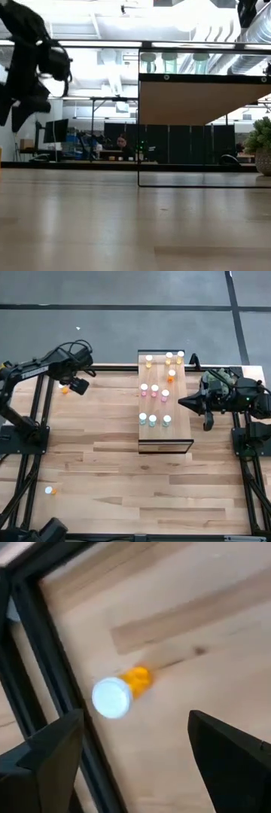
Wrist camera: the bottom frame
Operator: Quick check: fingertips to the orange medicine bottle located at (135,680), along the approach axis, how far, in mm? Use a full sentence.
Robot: For the fingertips to be even with the orange medicine bottle located at (135,680), the arm must advance 74 millimetres.
